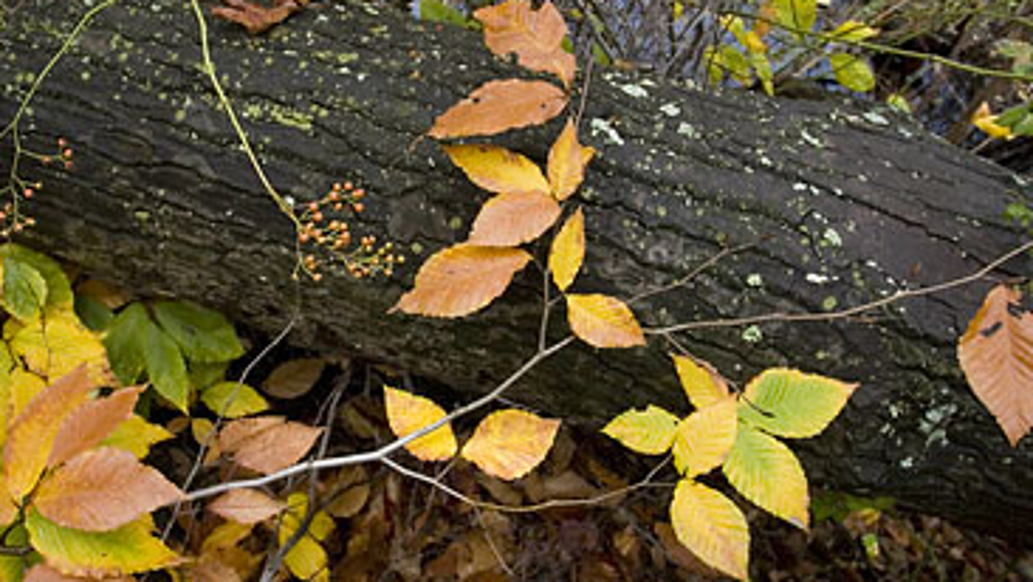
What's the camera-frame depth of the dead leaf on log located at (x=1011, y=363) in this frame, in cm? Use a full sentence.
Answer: By my estimate, the dead leaf on log located at (x=1011, y=363) is 60.5 cm from the camera.
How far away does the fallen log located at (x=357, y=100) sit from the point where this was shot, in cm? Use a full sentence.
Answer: The scene depth at the fallen log located at (x=357, y=100) is 68.9 cm.
